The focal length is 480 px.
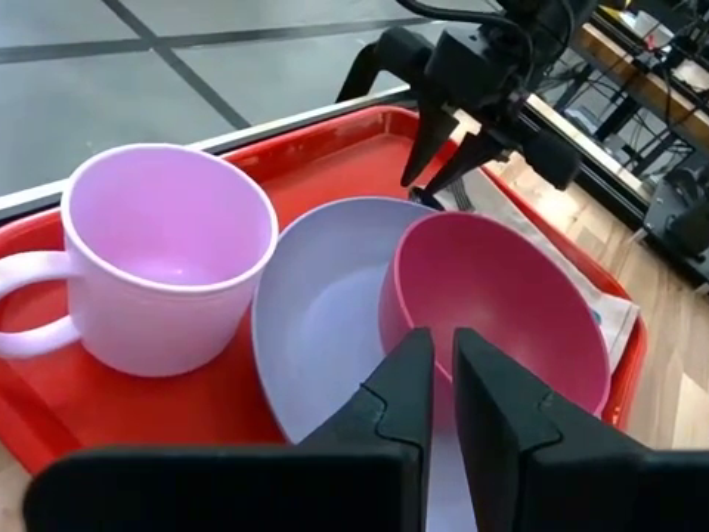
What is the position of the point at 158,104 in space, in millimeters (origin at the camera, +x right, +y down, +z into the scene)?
(-659, -550, 1702)

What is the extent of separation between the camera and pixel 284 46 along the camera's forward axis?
2313 millimetres

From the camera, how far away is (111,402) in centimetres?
24.8

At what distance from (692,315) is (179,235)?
0.57 metres

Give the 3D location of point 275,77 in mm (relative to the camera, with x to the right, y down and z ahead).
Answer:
(-332, -807, 2101)

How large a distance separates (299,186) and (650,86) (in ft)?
4.64

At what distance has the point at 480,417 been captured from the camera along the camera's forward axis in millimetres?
80

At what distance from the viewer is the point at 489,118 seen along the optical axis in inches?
14.10

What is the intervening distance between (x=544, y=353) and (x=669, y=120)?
1.42 meters

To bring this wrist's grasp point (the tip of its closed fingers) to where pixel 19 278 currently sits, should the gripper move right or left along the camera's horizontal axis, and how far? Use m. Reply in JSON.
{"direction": "left", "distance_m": 0.144}

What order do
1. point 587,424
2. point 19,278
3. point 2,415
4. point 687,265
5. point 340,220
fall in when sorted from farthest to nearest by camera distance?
point 687,265
point 340,220
point 2,415
point 19,278
point 587,424

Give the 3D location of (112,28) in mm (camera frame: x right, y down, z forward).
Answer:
(-891, -881, 1876)

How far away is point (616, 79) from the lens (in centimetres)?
140.7

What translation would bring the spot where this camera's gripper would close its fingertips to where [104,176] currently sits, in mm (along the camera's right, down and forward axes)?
(-133, -60, 119)

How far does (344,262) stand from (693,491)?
0.33m

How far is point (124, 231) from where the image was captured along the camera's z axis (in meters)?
0.26

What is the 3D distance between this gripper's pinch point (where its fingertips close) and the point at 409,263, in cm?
19.1

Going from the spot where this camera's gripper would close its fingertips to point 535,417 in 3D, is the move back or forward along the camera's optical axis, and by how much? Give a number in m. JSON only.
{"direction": "back", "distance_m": 0.044}

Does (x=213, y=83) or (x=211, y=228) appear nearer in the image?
(x=211, y=228)

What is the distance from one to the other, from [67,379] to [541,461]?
25.3 cm

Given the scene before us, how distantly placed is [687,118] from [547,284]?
4.576 feet

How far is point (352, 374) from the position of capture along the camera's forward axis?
307mm

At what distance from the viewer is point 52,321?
26.2 cm

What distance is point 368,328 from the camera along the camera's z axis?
1.094 ft

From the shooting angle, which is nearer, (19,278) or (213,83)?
(19,278)

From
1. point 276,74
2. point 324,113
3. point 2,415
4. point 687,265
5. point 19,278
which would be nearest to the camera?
point 19,278

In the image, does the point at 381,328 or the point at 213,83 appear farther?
the point at 213,83
